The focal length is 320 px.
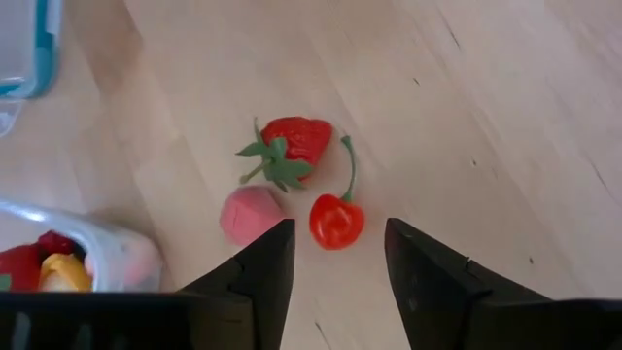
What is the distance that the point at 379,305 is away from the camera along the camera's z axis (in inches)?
5.91

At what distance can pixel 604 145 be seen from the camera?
4.90 inches

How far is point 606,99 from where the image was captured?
0.125 meters

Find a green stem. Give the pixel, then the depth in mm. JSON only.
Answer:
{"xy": [353, 175], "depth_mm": 155}

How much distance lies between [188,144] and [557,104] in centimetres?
18.7

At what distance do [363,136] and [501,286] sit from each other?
103 millimetres

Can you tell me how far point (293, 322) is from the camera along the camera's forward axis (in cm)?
16.4

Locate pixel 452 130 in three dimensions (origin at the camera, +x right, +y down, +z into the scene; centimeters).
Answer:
(6.3, -2.2, 14.2)

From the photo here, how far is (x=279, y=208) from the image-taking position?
160 mm

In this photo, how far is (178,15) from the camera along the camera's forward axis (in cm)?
19.4

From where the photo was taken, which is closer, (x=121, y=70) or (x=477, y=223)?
(x=477, y=223)

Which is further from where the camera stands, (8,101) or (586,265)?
(8,101)

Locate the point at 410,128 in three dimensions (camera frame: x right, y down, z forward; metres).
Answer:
(0.045, -0.023, 0.148)

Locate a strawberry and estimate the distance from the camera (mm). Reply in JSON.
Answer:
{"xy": [293, 144], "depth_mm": 140}

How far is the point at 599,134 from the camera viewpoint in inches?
4.92

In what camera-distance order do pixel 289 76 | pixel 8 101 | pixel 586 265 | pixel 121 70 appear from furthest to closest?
1. pixel 8 101
2. pixel 121 70
3. pixel 289 76
4. pixel 586 265

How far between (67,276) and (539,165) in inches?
9.58

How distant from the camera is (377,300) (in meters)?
0.151

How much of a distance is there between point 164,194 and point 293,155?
0.327 ft
